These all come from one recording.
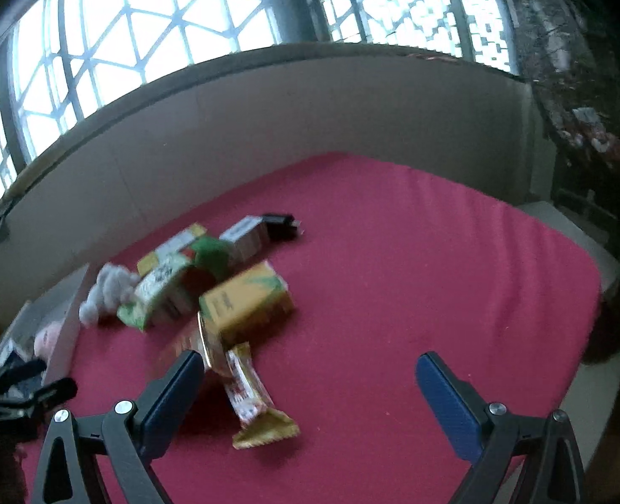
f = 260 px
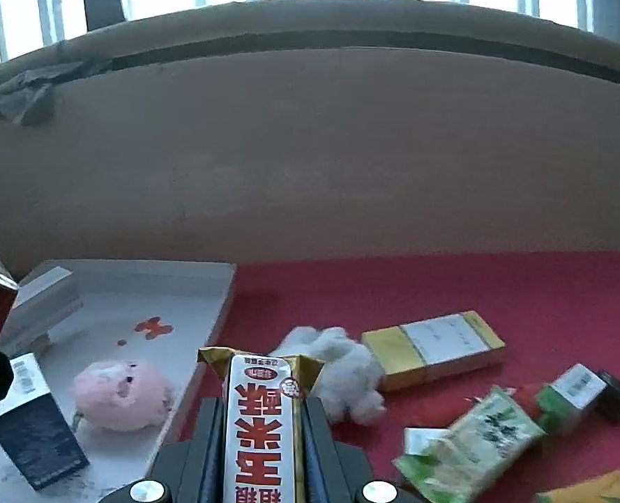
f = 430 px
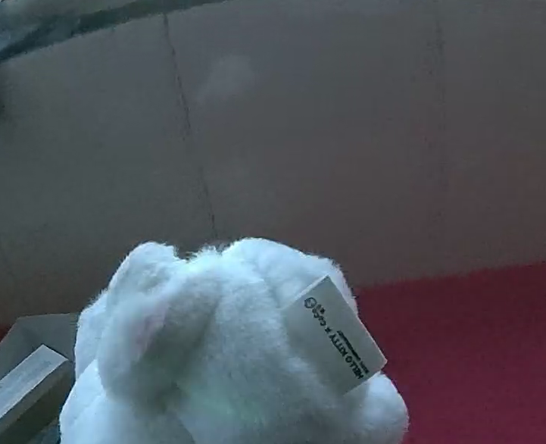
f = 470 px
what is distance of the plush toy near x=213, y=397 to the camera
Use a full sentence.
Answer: Along the camera's viewing axis, the plush toy near x=213, y=397 is 81 millimeters out.
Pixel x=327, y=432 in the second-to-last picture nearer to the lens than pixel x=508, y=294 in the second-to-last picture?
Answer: Yes
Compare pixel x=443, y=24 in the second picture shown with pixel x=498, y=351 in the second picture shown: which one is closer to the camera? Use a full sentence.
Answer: Of pixel x=443, y=24 in the second picture shown and pixel x=498, y=351 in the second picture shown, the lower depth value goes to pixel x=498, y=351 in the second picture shown.
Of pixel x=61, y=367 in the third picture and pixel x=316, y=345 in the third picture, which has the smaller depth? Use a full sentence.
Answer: The nearer to the camera, of pixel x=61, y=367 in the third picture and pixel x=316, y=345 in the third picture, is pixel x=316, y=345 in the third picture.
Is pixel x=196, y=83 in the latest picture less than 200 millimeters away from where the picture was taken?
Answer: No
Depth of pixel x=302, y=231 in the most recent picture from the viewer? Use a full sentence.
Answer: The image puts pixel x=302, y=231 in the most recent picture at a depth of 387 millimeters.
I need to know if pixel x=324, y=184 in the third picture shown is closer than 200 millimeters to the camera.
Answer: No
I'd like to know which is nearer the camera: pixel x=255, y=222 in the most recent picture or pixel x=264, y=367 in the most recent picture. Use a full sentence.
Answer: Looking at pixel x=255, y=222 in the most recent picture and pixel x=264, y=367 in the most recent picture, what sits nearer the lens is pixel x=264, y=367 in the most recent picture.
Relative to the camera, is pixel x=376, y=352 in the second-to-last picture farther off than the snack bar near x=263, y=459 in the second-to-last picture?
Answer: Yes
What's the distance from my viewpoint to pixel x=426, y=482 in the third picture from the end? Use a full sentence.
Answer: Pixel x=426, y=482 in the third picture from the end is at a depth of 89 millimeters.
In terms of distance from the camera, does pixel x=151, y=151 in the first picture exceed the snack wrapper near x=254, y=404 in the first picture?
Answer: Yes
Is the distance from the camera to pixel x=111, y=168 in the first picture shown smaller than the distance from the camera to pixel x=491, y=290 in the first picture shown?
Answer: No
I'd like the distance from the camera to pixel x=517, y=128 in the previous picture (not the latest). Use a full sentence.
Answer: In camera coordinates, pixel x=517, y=128 in the previous picture (not the latest) has a depth of 465 millimeters.
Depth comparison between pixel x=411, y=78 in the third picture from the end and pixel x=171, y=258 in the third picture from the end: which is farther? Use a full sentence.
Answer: Between pixel x=411, y=78 in the third picture from the end and pixel x=171, y=258 in the third picture from the end, the one lying at greater depth is pixel x=411, y=78 in the third picture from the end.
